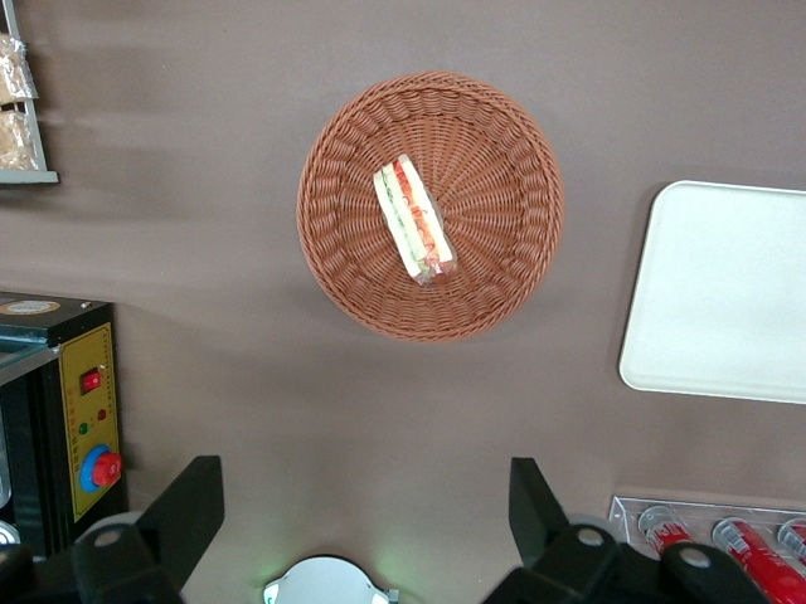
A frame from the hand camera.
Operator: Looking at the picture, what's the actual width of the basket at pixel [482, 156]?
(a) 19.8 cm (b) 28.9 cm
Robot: b
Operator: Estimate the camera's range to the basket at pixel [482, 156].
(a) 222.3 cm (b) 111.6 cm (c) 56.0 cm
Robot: c
